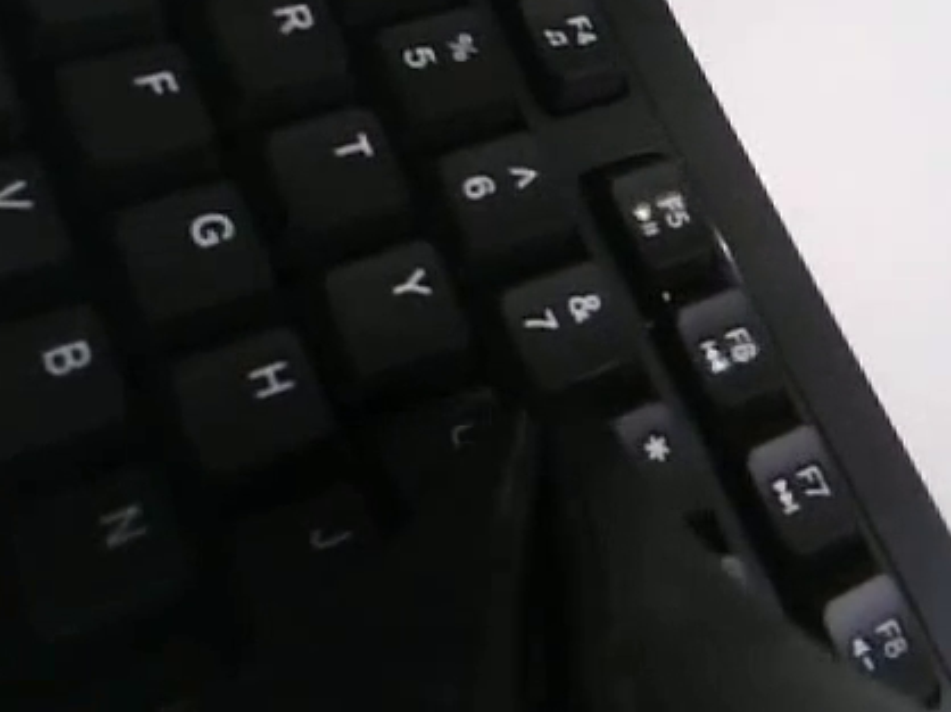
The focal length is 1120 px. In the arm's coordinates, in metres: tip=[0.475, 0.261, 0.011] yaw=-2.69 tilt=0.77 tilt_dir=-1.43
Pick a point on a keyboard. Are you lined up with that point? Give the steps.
Keyboard: pixel (271, 144)
Spot straight below the gripper: (524, 554)
Error right in the picture ≈ -0.032 m
Error up in the picture ≈ 0.047 m
Picture right, in the arm's axes = (cos(yaw), sin(yaw)) = (cos(-2.69), sin(-2.69)) = (-0.900, -0.436)
Picture up, in the arm's axes = (-sin(yaw), cos(yaw)) = (0.436, -0.900)
Move = error right · picture right + error up · picture up = -0.032 · (-0.900, -0.436) + 0.047 · (0.436, -0.900) = (0.049, -0.028) m
New position = tip + move = (0.475, 0.261) + (0.049, -0.028) = (0.524, 0.233) m
Length of the move = √(0.049² + (-0.028)²) = 0.056 m
Lined up (within 0.02 m)? 0.056 ≥ 0.02, so no
